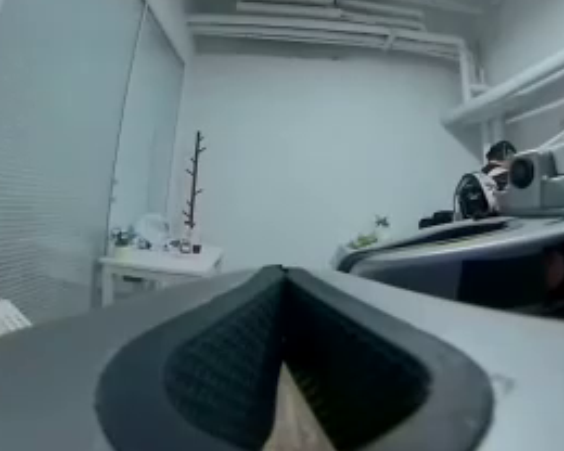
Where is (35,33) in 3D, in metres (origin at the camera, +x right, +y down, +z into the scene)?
(-0.972, -0.660, 0.922)

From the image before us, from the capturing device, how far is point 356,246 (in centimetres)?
314.0

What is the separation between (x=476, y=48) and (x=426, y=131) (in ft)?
3.62

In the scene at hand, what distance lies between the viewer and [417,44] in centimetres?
281.9

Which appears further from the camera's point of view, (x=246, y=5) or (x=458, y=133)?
(x=458, y=133)

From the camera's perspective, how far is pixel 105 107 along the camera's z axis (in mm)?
1588

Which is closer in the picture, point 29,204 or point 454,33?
point 29,204

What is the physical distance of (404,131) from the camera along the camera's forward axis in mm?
3243

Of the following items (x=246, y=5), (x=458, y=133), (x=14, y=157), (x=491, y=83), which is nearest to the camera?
(x=14, y=157)

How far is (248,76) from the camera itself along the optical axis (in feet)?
10.07

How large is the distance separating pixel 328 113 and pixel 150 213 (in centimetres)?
195.2

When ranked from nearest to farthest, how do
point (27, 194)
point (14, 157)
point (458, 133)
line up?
point (14, 157) → point (27, 194) → point (458, 133)

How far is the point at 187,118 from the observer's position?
305.3cm

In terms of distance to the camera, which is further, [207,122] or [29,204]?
[207,122]

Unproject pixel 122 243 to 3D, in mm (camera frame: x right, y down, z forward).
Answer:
(-918, 145, 1861)

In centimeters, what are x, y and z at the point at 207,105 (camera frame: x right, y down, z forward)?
(-76.3, -117.3, 306.3)

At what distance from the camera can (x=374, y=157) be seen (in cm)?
325.2

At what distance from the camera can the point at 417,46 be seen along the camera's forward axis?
2846mm

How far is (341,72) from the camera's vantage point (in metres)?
3.13

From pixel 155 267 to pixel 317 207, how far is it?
183.2cm

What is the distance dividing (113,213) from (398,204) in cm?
262.8

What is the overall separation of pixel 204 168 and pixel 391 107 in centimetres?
204.9

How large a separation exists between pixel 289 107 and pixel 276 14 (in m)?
0.95
